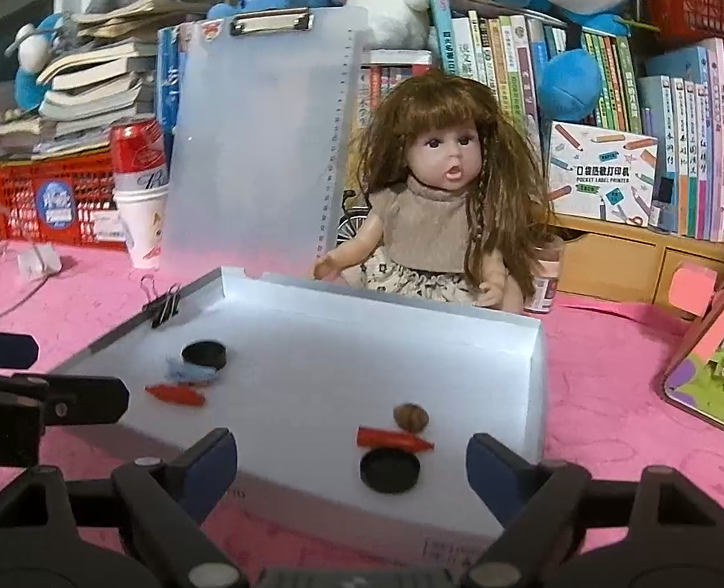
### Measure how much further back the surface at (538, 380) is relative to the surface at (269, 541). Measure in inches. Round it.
My estimate is 4 inches.

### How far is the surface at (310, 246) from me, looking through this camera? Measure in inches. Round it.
Its depth is about 19 inches.

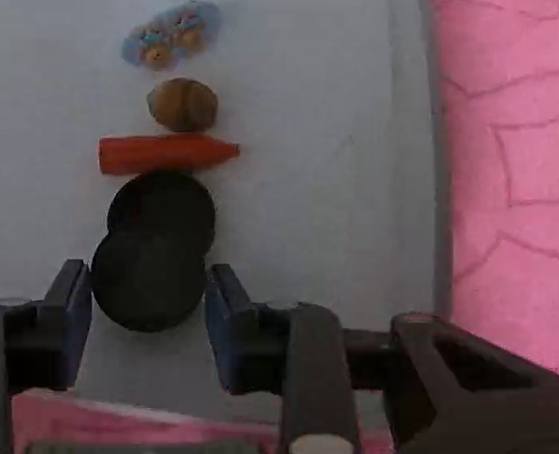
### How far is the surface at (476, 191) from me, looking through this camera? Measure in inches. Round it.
Its depth is about 8 inches.

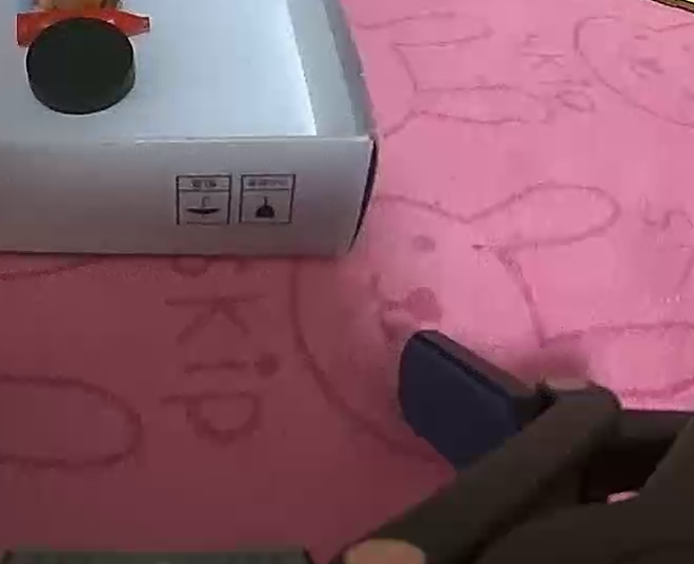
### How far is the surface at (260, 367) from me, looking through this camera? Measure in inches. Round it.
Its depth is about 7 inches.

